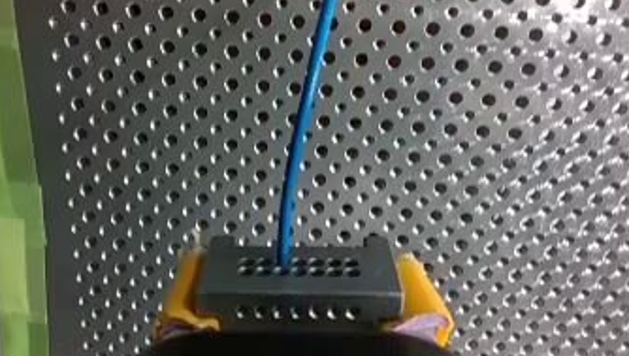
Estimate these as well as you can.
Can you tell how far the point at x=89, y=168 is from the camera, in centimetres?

Its depth is about 38.1 centimetres.

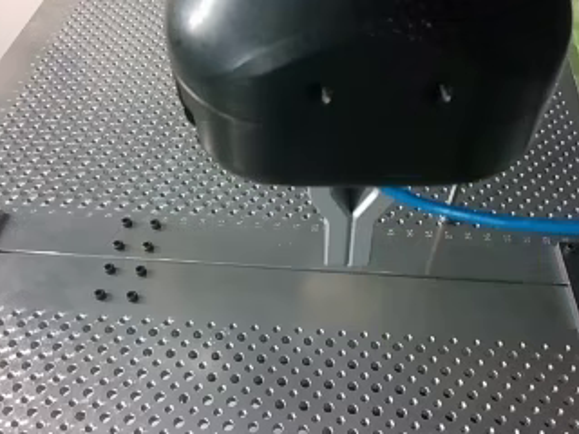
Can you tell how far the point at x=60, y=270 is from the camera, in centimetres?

Its depth is about 54.4 centimetres.

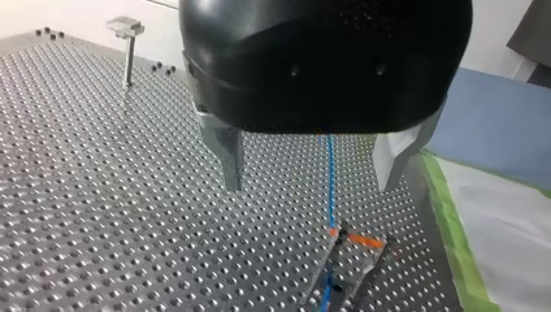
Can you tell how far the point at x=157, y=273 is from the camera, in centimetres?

Its depth is about 36.0 centimetres.

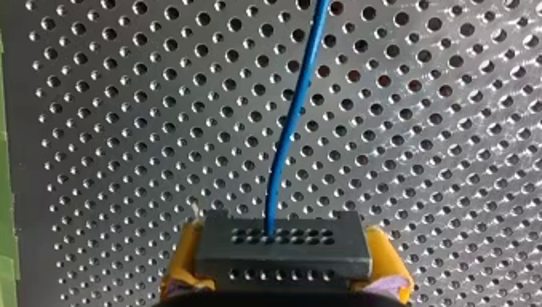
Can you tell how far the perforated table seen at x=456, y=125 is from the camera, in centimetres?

Its depth is about 32.5 centimetres.

